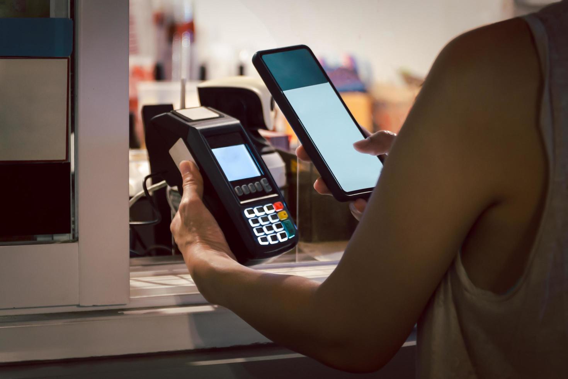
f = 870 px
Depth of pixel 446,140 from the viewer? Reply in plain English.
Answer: I'd say 512 millimeters.
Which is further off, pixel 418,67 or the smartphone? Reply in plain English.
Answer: Pixel 418,67 is farther.
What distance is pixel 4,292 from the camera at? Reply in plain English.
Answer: The camera is 710 millimeters from pixel 4,292.
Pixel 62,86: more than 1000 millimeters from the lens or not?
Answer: no
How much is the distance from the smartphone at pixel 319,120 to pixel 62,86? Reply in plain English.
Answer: Around 218 millimeters.
